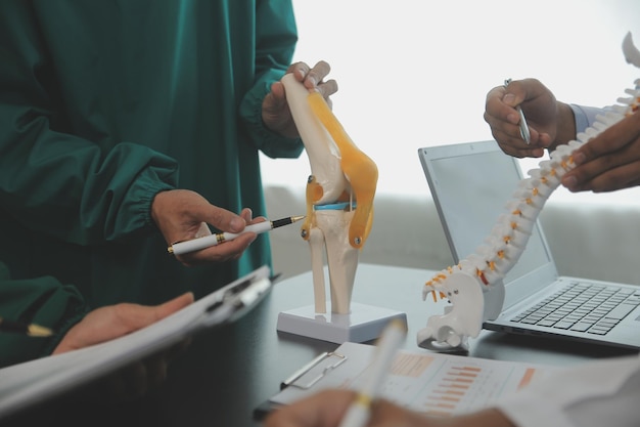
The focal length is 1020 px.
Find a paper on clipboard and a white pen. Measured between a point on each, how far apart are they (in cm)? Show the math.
Paper on clipboard: pixel (415, 379), depth ≈ 82.3 cm
White pen: pixel (228, 236), depth ≈ 96.3 cm
Gap across the image ≈ 19.8 cm
Depth gap = 96.3 − 82.3 = 14.0 cm
Total distance = √(gap across the image² + depth gap²) = √(19.8² + 14.0²) = 24.2 cm
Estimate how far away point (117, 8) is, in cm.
112.8
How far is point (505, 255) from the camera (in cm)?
91.5
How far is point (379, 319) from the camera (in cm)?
97.7
